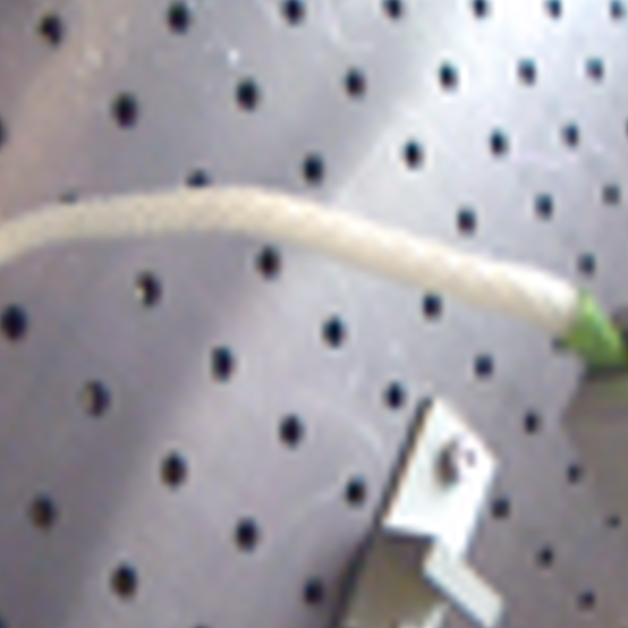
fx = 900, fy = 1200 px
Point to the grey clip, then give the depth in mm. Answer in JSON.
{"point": [420, 598], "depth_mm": 250}

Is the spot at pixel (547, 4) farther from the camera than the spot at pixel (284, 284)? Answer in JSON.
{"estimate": true}

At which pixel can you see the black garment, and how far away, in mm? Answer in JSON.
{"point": null, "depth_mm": null}

